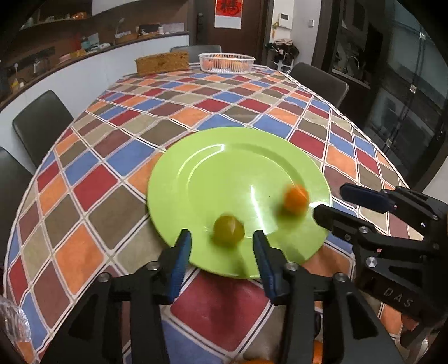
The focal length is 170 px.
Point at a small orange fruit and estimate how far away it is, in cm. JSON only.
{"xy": [296, 202], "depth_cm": 16.1}
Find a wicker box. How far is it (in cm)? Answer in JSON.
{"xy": [175, 61], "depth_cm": 60.6}
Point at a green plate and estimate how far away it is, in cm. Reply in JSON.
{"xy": [238, 172], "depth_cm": 21.9}
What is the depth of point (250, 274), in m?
0.12
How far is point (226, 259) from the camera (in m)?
0.14
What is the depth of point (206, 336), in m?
0.10
